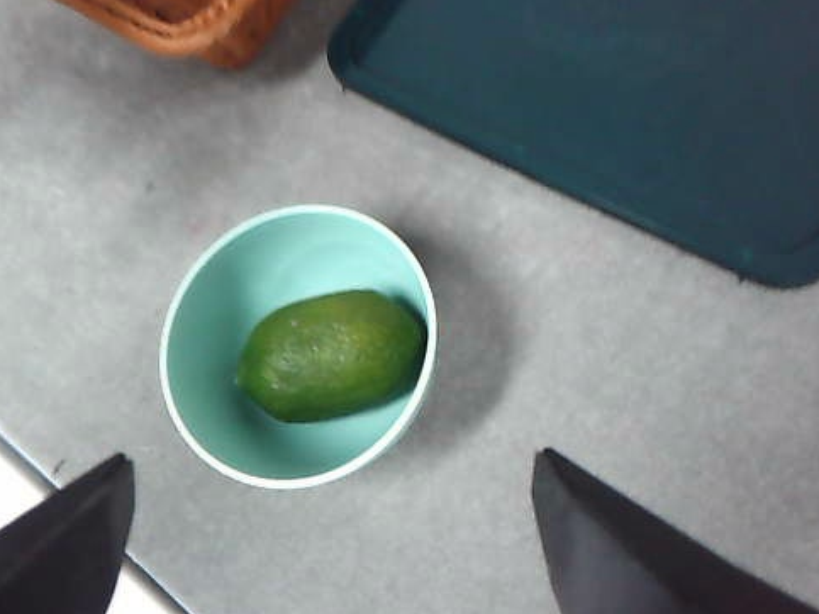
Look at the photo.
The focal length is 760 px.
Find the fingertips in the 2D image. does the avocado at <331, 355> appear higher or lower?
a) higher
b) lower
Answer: a
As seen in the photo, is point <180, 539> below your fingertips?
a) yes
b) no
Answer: a
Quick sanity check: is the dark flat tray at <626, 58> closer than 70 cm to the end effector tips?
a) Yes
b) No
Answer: a
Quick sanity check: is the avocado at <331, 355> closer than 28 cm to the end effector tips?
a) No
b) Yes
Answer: b
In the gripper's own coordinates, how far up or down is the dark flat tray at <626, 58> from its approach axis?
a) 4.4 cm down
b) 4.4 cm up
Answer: b
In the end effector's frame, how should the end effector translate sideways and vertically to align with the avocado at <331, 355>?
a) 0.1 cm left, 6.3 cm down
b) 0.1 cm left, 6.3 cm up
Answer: a
